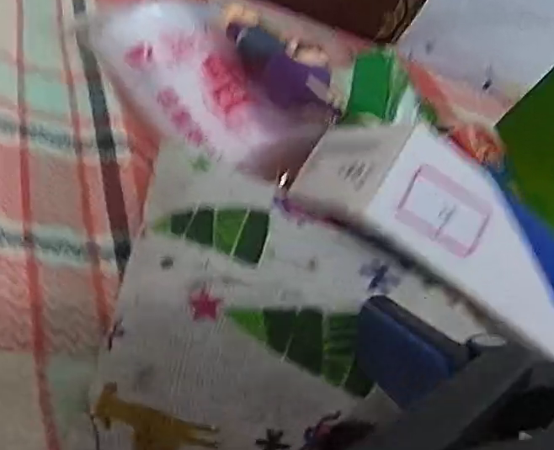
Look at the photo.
| pixel of the small purple toy | column 277, row 56 |
| 3D dist the point at column 319, row 121 to the point at column 479, row 32 | 12.6 in |
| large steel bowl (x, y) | Not visible |
| distance from camera to the printed cloth bag at column 218, row 286 | 6.3 in |
